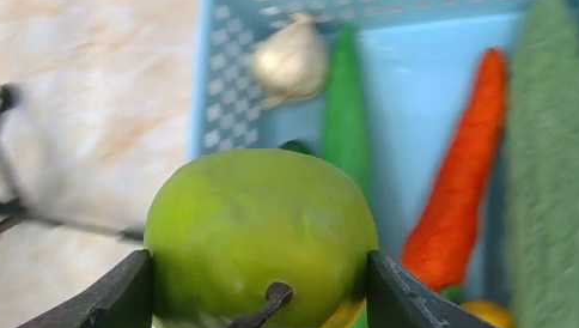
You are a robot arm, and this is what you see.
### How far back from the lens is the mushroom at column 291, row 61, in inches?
12.0

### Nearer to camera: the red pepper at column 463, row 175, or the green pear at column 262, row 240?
green pear

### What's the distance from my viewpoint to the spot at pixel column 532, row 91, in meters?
0.262

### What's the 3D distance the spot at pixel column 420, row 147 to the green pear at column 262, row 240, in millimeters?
207

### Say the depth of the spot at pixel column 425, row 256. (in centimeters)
26.3

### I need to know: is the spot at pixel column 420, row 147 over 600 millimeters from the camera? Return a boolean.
False

